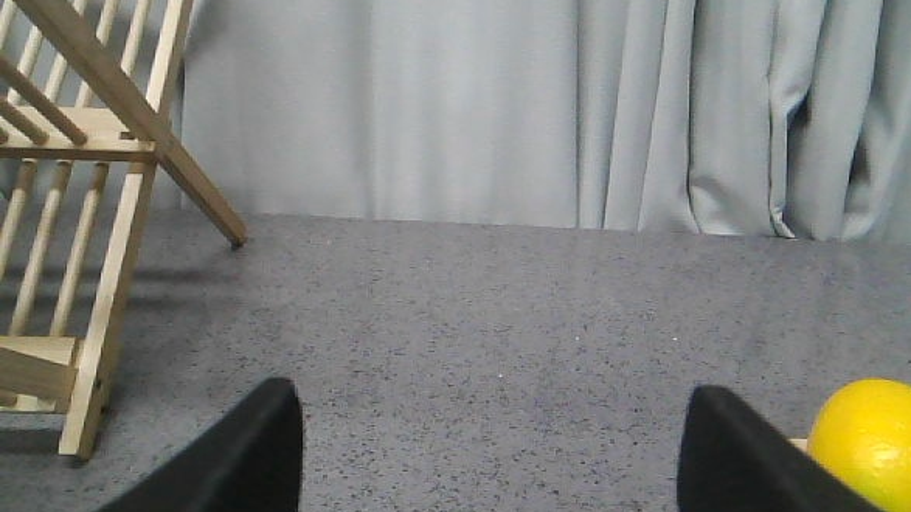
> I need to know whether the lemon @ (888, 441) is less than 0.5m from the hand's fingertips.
yes
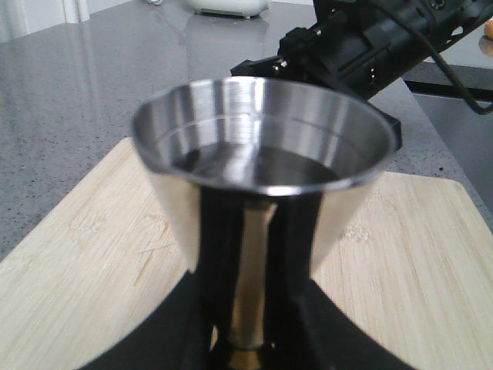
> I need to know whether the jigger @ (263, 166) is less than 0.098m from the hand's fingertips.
yes
